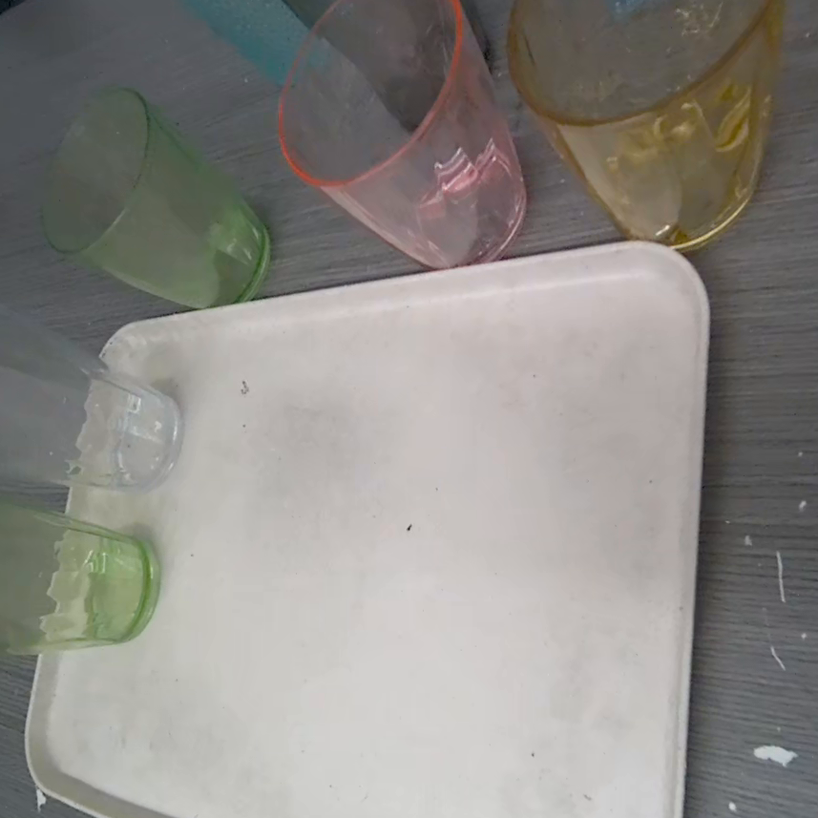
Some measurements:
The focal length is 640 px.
<question>Would a sleeve tailored to the tall green tumbler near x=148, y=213 be too loose on the tray near x=396, y=690?</question>
<answer>no</answer>
<question>If the tray near x=396, y=690 and the tall green tumbler were each laid flat in a case, which would need the shorter case, the tall green tumbler or the tray near x=396, y=690?</question>
<answer>the tall green tumbler</answer>
<question>Splitting the photo down the middle, which half would be wrong to throw away if the tall green tumbler is needed, left or right?</question>
<answer>left</answer>
